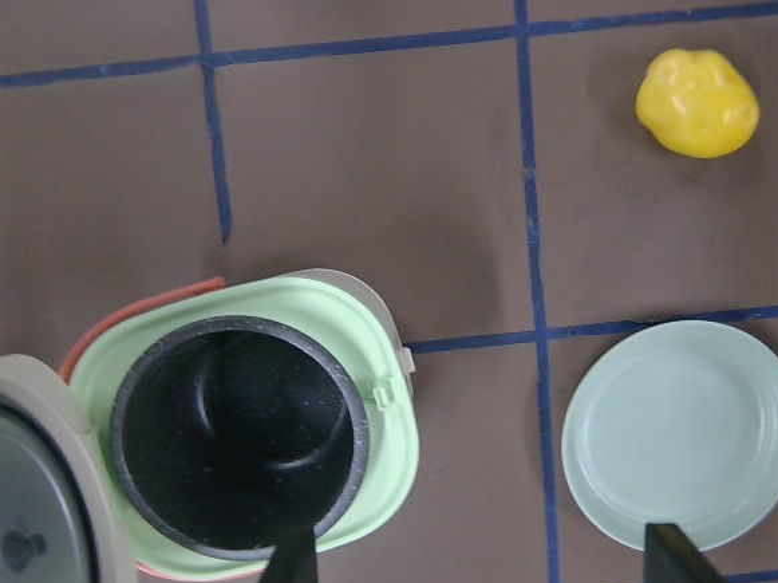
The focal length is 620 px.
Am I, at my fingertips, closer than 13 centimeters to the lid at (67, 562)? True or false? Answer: false
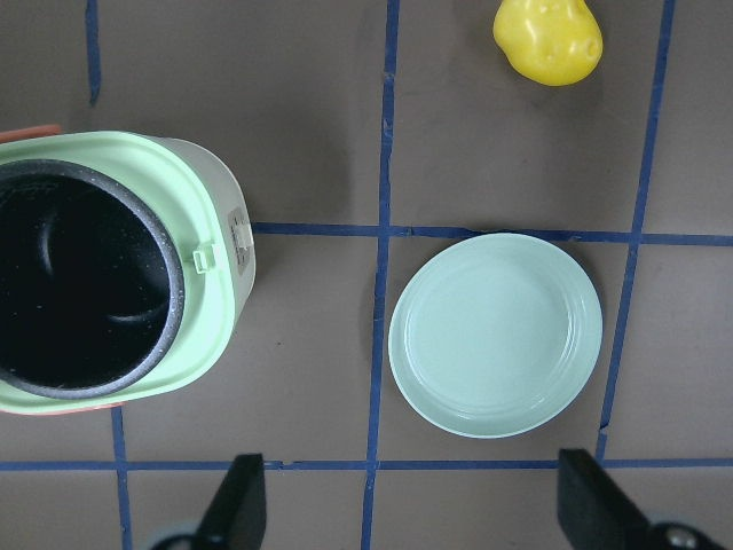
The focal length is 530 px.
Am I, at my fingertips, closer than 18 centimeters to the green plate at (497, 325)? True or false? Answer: false
